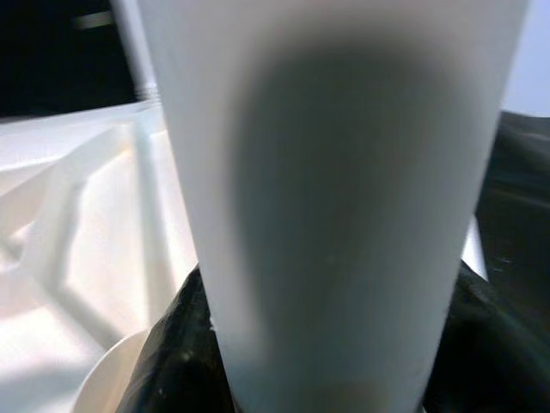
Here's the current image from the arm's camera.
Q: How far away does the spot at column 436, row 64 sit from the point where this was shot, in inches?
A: 1.8 in
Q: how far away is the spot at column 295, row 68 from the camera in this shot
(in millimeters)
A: 42 mm
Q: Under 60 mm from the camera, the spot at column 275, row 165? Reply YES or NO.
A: YES
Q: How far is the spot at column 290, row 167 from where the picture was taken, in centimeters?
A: 4.6 cm
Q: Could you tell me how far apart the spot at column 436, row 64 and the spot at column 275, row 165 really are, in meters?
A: 0.025 m
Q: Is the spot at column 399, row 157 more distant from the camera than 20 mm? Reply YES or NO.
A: YES
